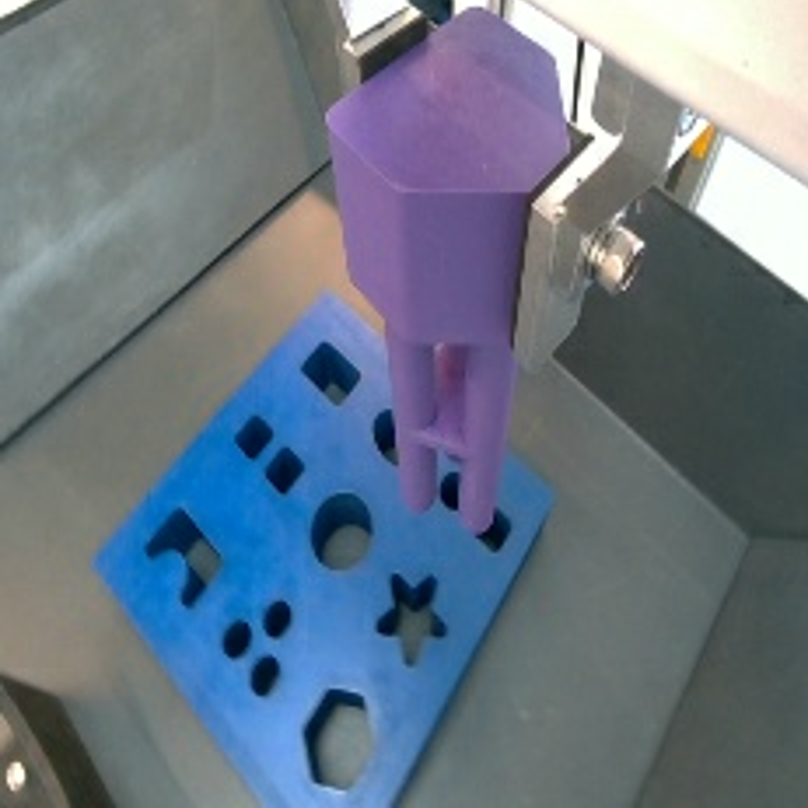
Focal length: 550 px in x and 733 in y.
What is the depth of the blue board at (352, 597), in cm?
35.0
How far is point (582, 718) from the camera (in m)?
0.377
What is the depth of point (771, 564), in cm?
40.5
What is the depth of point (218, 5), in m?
0.529
